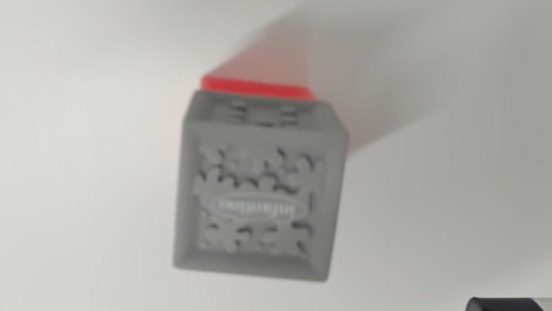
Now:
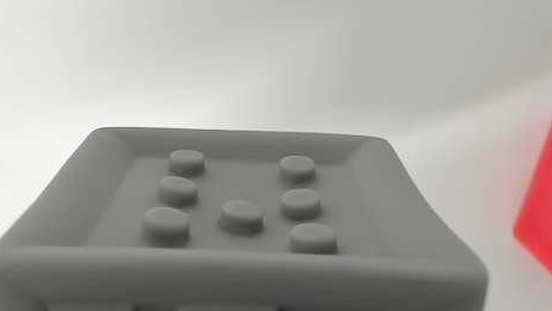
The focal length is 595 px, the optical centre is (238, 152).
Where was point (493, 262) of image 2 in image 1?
hidden
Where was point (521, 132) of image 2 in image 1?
[177, 101]
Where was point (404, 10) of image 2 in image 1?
[68, 19]
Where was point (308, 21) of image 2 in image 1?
[2, 34]
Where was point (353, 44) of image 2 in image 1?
[38, 47]
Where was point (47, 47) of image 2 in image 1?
out of view
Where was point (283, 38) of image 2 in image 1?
out of view
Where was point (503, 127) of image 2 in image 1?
[163, 99]
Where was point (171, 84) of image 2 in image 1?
out of view
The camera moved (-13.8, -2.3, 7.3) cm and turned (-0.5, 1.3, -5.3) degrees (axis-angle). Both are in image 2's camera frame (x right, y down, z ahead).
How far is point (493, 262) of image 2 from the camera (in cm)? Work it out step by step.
Same point in image 1: hidden, so can't triangulate
Depth by eye ≈ 23.5 cm
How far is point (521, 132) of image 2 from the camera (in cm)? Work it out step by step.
Same point in image 1: (177, 101)
Lens distortion: small
Corrected for the turn = (177, 101) rotated by (0.5, -1.3, 5.3) degrees = (169, 90)
Disparity in x = 169 - 521 = -352 px
Pixels from centre = 169 - 238 = -69 px
Depth = (focal length · move right - pixels from centre · move ahead) / disparity = (595 · (-13.8) - (-69) · 7.3) / (-352) = (-8211 - (-503.7)) / (-352) = -7707.3 / (-352) = 21.9 cm
